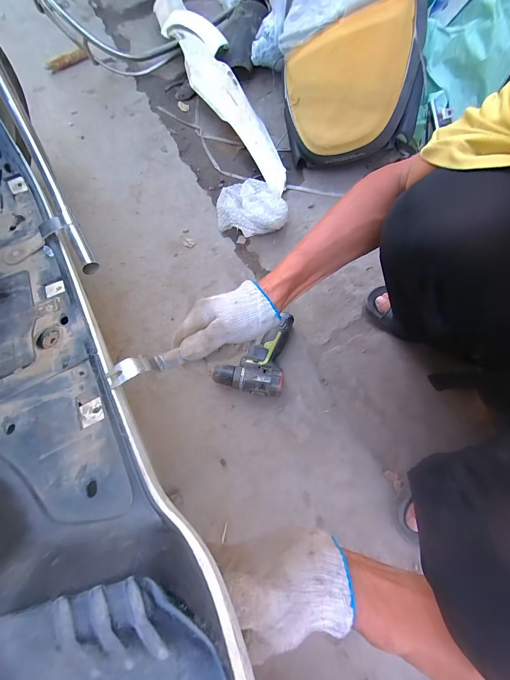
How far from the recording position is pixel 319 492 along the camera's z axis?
0.536 m

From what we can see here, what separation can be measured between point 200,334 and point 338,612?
266 mm

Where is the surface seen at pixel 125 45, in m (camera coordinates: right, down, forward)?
(-0.447, -1.030, 0.831)

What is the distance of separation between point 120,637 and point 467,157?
391 mm

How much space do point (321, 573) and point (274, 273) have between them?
0.956 ft

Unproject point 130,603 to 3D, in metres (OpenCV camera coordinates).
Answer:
(-0.065, 0.135, 0.162)

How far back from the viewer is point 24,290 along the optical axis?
31.0 centimetres

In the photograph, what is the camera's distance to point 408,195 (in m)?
0.248

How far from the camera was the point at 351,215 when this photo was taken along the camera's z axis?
0.332 metres

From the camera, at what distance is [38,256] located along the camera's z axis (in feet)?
1.071

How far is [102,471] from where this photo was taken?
230 millimetres

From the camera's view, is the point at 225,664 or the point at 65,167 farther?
the point at 65,167

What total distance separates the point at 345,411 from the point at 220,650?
0.457 m

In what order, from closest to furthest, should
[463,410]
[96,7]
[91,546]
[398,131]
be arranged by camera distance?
[91,546]
[463,410]
[398,131]
[96,7]

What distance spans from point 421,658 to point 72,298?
0.451 m

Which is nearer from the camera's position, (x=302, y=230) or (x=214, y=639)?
(x=214, y=639)

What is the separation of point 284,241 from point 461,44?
618mm

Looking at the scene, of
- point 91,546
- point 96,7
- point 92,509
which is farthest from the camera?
point 96,7

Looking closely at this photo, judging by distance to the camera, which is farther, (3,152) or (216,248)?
(216,248)

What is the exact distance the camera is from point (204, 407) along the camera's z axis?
57.5 centimetres

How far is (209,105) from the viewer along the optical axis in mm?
685

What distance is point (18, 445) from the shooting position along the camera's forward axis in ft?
0.807

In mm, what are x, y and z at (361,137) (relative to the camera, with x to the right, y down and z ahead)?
(243, -468, 574)
